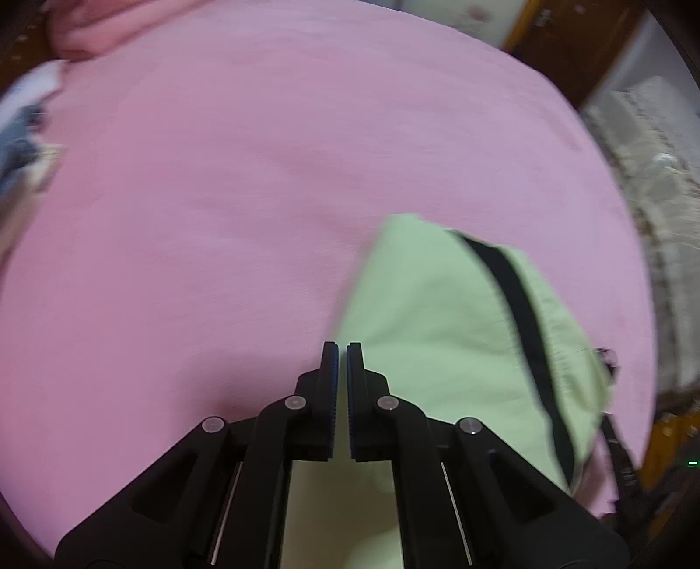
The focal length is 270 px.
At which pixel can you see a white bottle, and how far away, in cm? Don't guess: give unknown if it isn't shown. unknown
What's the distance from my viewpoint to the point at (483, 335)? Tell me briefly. It's 13.5 centimetres away.
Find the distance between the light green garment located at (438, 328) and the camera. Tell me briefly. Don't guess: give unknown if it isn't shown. 13.0 centimetres or so.
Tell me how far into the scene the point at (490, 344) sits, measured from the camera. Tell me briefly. Around 13.5 centimetres.
